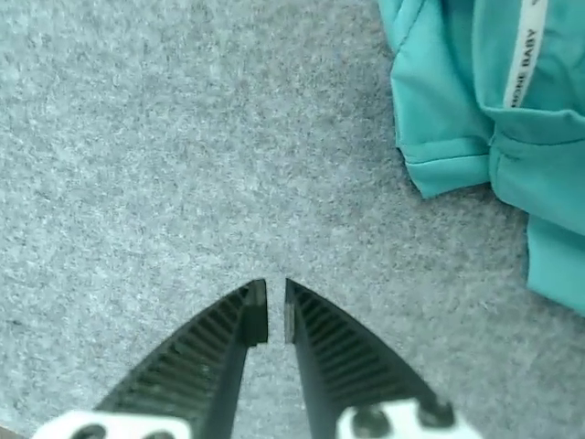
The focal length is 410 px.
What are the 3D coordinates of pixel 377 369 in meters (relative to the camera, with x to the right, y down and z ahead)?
(0.019, 0.033, 0.091)

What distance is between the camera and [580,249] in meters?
0.182

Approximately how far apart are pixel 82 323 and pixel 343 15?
21.3cm

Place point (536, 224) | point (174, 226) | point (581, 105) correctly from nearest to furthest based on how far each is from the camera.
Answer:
point (581, 105) < point (536, 224) < point (174, 226)

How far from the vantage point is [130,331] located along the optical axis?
234 mm

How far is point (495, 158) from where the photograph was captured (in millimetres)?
167

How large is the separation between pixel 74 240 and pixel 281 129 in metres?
0.129

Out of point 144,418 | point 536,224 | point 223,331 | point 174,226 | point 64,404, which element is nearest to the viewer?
point 144,418

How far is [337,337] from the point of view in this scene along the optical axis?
0.105 meters

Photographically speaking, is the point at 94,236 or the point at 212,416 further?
the point at 94,236

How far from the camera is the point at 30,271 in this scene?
23.3 cm

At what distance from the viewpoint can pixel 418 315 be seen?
0.209m

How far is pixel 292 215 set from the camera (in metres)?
0.206

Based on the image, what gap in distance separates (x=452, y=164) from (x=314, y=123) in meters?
0.064

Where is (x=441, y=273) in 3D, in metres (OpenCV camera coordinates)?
(0.073, 0.026, 0.203)

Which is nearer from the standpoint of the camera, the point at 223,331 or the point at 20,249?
the point at 223,331

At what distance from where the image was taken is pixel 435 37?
16.0 cm

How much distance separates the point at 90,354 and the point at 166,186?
113 mm

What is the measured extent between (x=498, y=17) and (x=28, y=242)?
0.246 meters

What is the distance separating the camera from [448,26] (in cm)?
16.4

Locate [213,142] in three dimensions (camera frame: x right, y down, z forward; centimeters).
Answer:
(-3.8, -3.9, 20.3)

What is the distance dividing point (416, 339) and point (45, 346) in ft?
0.693

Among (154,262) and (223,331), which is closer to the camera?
(223,331)
